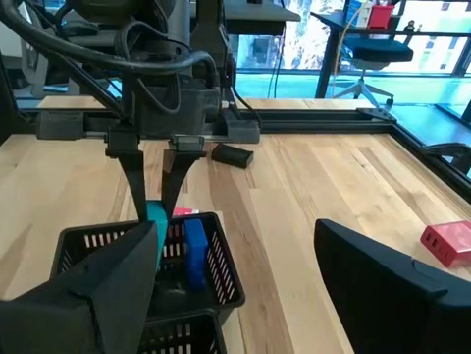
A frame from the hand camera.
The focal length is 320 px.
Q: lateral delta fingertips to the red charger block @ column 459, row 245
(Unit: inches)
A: 10.3 inches right
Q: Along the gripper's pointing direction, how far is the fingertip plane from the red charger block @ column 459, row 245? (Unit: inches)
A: 8.0 inches
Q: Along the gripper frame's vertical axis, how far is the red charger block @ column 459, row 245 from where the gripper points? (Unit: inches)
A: 5.4 inches down
